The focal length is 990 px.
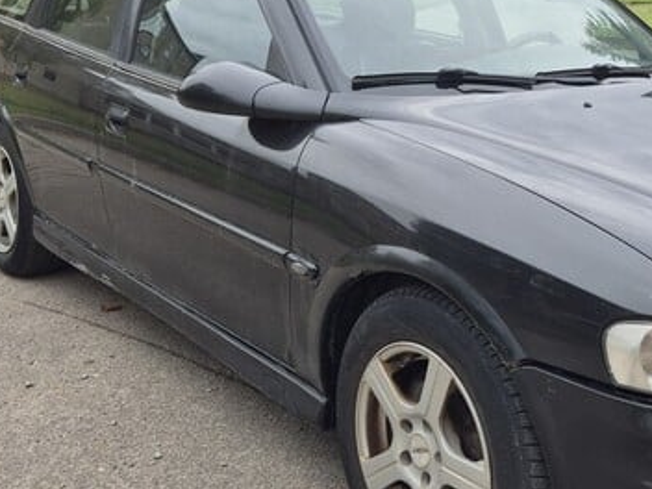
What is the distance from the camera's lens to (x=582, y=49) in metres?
3.23

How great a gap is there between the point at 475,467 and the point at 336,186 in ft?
2.50

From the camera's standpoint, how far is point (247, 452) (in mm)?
3171

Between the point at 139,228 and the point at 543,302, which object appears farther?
the point at 139,228

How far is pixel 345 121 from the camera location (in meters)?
2.61

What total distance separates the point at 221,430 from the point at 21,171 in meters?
1.82

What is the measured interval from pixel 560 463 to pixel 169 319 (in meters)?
1.77

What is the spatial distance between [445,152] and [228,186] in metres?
0.79

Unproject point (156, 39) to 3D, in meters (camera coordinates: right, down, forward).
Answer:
(-0.58, -0.71, 3.49)

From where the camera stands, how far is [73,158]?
13.0 feet

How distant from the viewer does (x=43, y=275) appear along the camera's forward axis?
4.87m

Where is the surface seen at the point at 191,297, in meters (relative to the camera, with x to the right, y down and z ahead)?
(-0.41, 0.16, 3.25)

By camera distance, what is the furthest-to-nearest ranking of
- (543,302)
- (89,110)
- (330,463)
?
(89,110) > (330,463) > (543,302)

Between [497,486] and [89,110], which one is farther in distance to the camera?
[89,110]

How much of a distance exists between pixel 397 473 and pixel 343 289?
1.48ft

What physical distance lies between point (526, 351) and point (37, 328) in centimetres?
277

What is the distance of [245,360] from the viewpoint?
300 cm

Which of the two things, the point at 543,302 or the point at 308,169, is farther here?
the point at 308,169

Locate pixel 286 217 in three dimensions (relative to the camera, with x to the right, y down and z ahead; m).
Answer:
(-0.10, -0.07, 2.67)

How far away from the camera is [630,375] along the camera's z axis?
183 cm

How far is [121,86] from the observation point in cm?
356

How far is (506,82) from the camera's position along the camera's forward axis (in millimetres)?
2862

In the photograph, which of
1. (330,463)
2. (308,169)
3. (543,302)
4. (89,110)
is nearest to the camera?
(543,302)
